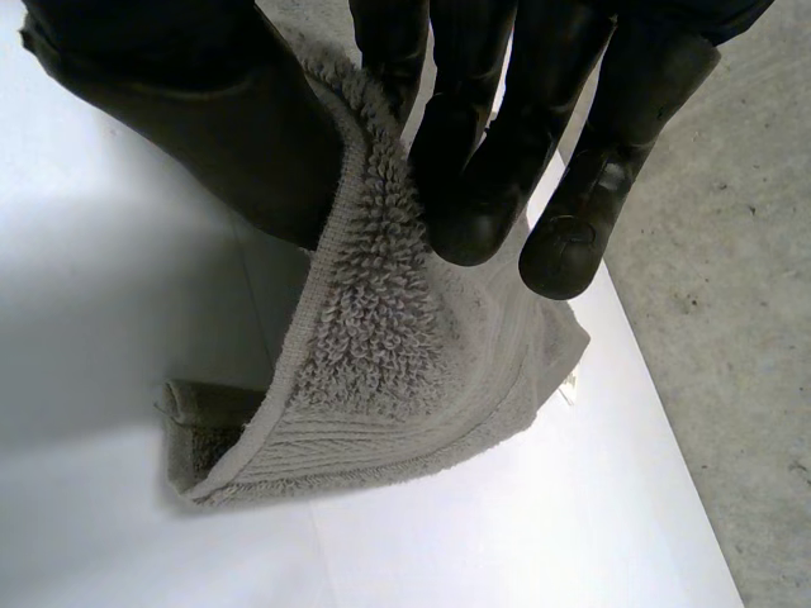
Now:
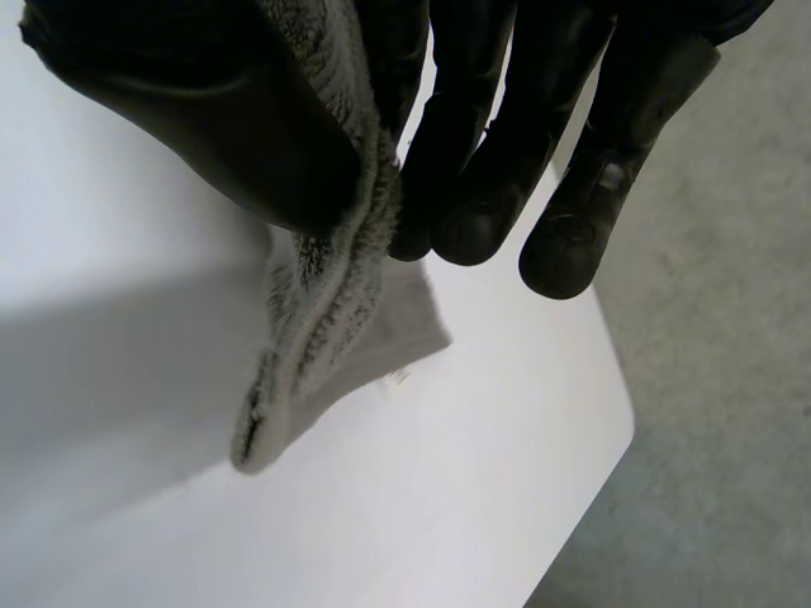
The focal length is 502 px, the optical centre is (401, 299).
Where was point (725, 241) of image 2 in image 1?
out of view
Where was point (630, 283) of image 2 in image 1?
[749, 490]
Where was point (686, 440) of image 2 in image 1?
out of view
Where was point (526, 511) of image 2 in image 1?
out of view
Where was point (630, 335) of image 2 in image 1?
[754, 559]
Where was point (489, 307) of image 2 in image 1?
[618, 581]
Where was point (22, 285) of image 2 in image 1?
out of view
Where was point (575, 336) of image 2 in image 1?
[698, 576]
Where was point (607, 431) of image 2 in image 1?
out of view
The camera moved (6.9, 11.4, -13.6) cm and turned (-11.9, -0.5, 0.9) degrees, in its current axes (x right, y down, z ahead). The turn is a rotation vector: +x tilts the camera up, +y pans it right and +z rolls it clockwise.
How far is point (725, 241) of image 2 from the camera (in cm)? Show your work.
Match in image 1: out of view, so can't triangulate
Estimated depth ≈ 63.8 cm
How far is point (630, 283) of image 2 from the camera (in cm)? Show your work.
Match in image 1: (749, 490)
Lens distortion: small
With the camera's turn undone = (749, 490) rotated by (11.9, 0.5, -0.9) degrees = (739, 374)
Parallax in x = 739 − 630 = 109 px
Pixels from centre = 739 − 401 = 338 px
Depth = (focal length × move right − pixels from centre × move ahead) / parallax = (502 × 6.9 − 338 × (-13.6)) / 109 = (3463.8 − (-4596.8)) / 109 = 8060.6 / 109 = 74.0 cm
